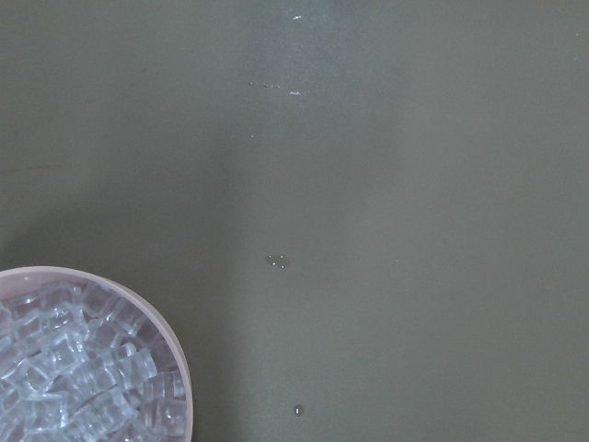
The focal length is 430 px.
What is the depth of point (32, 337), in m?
0.31
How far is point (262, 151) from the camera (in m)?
0.39
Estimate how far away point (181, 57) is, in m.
0.39
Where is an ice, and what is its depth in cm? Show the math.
Location: (167, 386)
Endpoints: (162, 373), (164, 397)
Apparent span = sqrt((164 - 162)^2 + (397 - 373)^2) = 24 px
Real span ≈ 1.8 cm
Distance = focal length * real span / apparent span = 430 * 1.8 / 24 = 32.2 cm
